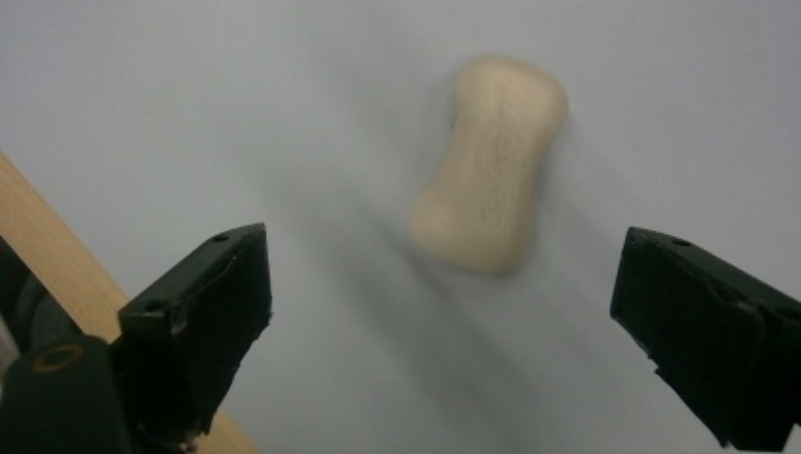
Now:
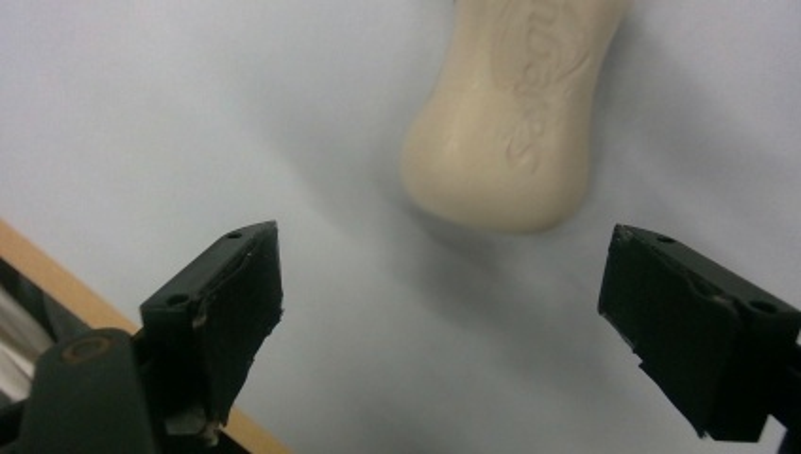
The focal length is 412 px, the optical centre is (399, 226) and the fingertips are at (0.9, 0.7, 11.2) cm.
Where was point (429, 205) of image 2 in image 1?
[427, 243]
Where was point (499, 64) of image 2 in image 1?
[479, 159]
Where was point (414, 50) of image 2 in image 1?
[420, 152]
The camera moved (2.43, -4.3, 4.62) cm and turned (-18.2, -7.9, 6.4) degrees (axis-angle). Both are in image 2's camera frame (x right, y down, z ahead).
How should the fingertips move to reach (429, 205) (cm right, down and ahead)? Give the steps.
Same point in image 1: (427, 243)
Lens distortion: small
Without the rotation = (427, 243) rotated by (18.2, 7.9, -6.4) degrees = (482, 101)
Parallax in y = 101 - 205 = -104 px
Pixels from centre = 101 - 226 = -125 px
Depth = (focal length · move down - pixels from centre · move ahead) / parallax = (412 · (-4.3) - (-125) · 4.62) / (-104) = (-1771.6 - (-577.5)) / (-104) = -1194.1 / (-104) = 11.5 cm
Right of the camera = (x - centre x) · depth / focal length = (429 - 399) · 11.5 / 412 = 0.8 cm
Down from the camera = (y - centre y) · depth / focal length = (205 - 226) · 11.5 / 412 = -0.6 cm
Offset = (right, down, depth) - fingertips = (0.8, -0.6, 11.5) - (0.9, 0.7, 11.2) = (-0.1, -1.3, 0.3) cm
Would the fingertips close on that exact spot? maybe
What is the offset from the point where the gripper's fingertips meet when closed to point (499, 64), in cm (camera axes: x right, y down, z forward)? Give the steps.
Same point in image 1: (479, 159)
Lens distortion: small
Without the rotation = (479, 159) rotated by (18.2, 7.9, -6.4) degrees = (536, -8)
Parallax in y = -8 - 64 = -72 px
Pixels from centre = -8 - 226 = -234 px
Depth = (focal length · move down - pixels from centre · move ahead) / parallax = (412 · (-4.3) - (-234) · 4.62) / (-72) = (-1771.6 - (-1081.08)) / (-72) = -690.52 / (-72) = 9.6 cm
Right of the camera = (x - centre x) · depth / focal length = (499 - 399) · 9.6 / 412 = 2.3 cm
Down from the camera = (y - centre y) · depth / focal length = (64 - 226) · 9.6 / 412 = -3.8 cm
Offset = (right, down, depth) - fingertips = (2.3, -3.8, 9.6) - (0.9, 0.7, 11.2) = (1.4, -4.5, -1.6) cm
Would the fingertips close on that exact spot? no
